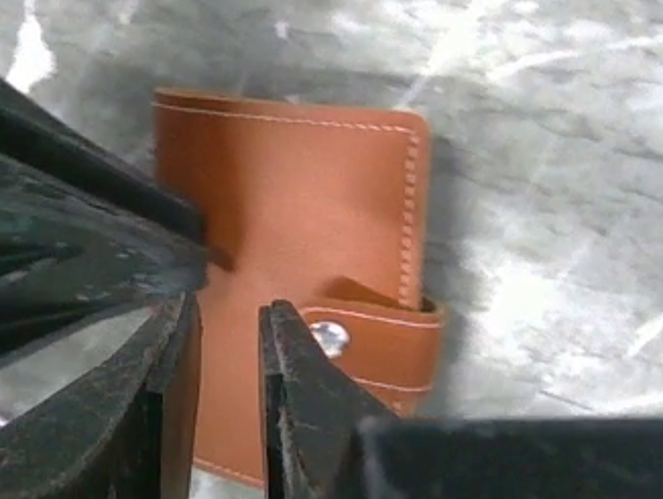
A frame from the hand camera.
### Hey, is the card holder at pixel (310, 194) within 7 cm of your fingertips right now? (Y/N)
Y

